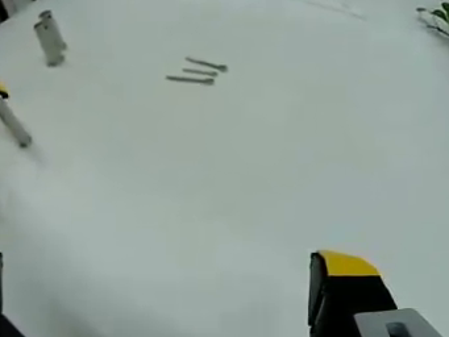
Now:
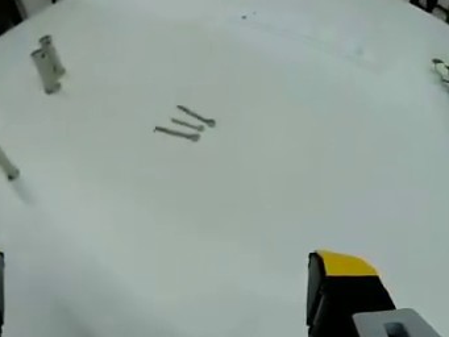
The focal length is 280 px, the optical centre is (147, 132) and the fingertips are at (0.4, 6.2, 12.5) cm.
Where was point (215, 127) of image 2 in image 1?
[227, 71]
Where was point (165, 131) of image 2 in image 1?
[177, 79]
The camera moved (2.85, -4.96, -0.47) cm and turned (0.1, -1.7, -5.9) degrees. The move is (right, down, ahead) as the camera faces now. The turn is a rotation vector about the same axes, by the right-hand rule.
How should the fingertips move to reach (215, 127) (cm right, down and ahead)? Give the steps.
Match in image 1: (227, 71)
Lens distortion: small
With the camera's turn undone = (227, 71) rotated by (-0.1, 1.7, 5.9) degrees = (242, 80)
Parallax in y = 80 - 127 = -47 px
Pixels from centre = 80 - 132 = -52 px
Depth = (focal length * move down - pixels from centre * move ahead) / parallax = (280 * (-4.96) - (-52) * (-0.47)) / (-47) = (-1388.8 - 24.44) / (-47) = -1413.24 / (-47) = 30.1 cm
Right of the camera = (x - centre x) * depth / focal length = (215 - 147) * 30.1 / 280 = 7.3 cm
Down from the camera = (y - centre y) * depth / focal length = (127 - 132) * 30.1 / 280 = -0.5 cm
Offset = (right, down, depth) - fingertips = (7.3, -0.5, 30.1) - (0.4, 6.2, 12.5) = (6.9, -6.7, 17.6) cm
Is that point where the fingertips would close? no
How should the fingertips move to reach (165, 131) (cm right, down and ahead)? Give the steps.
Match in image 1: (177, 79)
Lens distortion: small
With the camera's turn undone = (177, 79) rotated by (-0.1, 1.7, 5.9) degrees = (191, 83)
Parallax in y = 83 - 131 = -48 px
Pixels from centre = 83 - 132 = -49 px
Depth = (focal length * move down - pixels from centre * move ahead) / parallax = (280 * (-4.96) - (-49) * (-0.47)) / (-48) = (-1388.8 - 23.03) / (-48) = -1411.83 / (-48) = 29.4 cm
Right of the camera = (x - centre x) * depth / focal length = (165 - 147) * 29.4 / 280 = 1.9 cm
Down from the camera = (y - centre y) * depth / focal length = (131 - 132) * 29.4 / 280 = -0.1 cm
Offset = (right, down, depth) - fingertips = (1.9, -0.1, 29.4) - (0.4, 6.2, 12.5) = (1.5, -6.3, 16.9) cm
Is that point where the fingertips would close? no
